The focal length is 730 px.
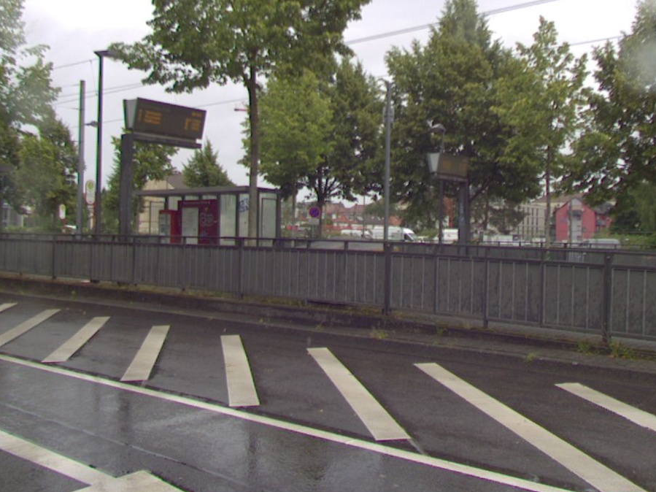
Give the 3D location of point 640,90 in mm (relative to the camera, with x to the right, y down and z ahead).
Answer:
(12049, -5818, 27677)

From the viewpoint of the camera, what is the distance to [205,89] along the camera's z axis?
42.4 ft

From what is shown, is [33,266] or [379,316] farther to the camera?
[33,266]

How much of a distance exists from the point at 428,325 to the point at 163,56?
6963 mm

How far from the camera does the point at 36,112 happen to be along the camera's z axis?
18353 mm

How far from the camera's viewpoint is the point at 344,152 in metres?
39.2

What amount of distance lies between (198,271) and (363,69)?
1273 inches

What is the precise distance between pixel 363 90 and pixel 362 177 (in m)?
6.43

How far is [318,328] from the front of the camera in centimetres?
946

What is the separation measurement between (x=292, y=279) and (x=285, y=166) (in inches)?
652

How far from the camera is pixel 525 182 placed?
36.7 meters

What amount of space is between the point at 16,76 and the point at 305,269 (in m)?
11.7

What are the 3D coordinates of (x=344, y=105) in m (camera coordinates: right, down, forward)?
(0.92, -7.43, 39.32)

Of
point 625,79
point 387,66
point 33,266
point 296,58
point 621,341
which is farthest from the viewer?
point 387,66

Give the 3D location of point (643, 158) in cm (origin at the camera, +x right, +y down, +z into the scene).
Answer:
(1313, -357, 2998)

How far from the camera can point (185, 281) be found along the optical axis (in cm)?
1221

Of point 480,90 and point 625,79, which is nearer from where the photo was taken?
point 625,79

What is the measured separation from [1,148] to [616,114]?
55900 millimetres

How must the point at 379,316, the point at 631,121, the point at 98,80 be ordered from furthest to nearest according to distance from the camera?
1. the point at 631,121
2. the point at 98,80
3. the point at 379,316

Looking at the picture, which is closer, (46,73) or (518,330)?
(518,330)

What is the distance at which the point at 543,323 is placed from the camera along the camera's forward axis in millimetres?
7993

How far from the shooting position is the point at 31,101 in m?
18.0

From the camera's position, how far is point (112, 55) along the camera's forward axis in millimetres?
14312
